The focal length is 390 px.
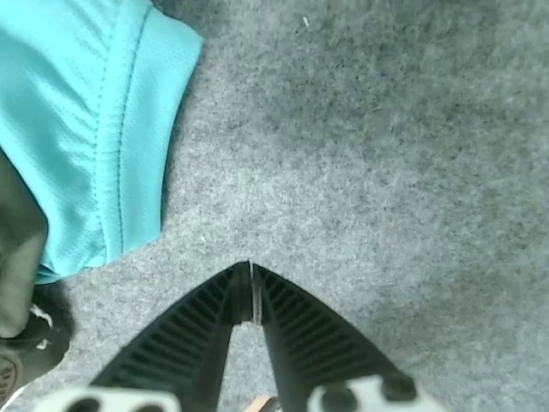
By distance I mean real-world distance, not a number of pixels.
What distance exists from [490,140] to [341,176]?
6.3 centimetres

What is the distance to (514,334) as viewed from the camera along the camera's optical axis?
0.204 meters

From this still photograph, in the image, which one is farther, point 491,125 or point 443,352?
point 443,352

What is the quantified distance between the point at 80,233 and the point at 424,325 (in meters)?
0.168

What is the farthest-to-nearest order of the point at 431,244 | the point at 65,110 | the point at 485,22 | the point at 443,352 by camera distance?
1. the point at 443,352
2. the point at 431,244
3. the point at 485,22
4. the point at 65,110

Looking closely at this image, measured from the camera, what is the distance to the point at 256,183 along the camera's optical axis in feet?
0.554

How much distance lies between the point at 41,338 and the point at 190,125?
0.118m

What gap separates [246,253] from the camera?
0.183 metres

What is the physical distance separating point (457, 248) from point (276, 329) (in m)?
0.123

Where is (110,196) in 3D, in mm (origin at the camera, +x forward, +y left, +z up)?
(141, 59, 4)

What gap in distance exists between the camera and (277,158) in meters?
0.165

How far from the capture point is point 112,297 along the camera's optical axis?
0.192 m

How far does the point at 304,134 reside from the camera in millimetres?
161

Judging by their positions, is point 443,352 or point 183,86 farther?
point 443,352

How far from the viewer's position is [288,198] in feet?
0.564

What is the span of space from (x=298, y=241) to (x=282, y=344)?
0.091 metres

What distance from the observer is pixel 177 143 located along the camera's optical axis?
161 millimetres

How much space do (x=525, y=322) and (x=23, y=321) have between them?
0.236m

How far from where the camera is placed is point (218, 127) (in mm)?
159

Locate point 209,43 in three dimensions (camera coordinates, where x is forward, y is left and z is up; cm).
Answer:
(14.7, 2.4, 6.2)

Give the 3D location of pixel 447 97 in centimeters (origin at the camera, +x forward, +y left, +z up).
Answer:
(15.6, -7.0, 4.4)

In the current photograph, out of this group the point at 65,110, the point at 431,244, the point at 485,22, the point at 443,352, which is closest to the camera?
the point at 65,110

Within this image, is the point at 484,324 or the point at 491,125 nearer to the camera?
the point at 491,125
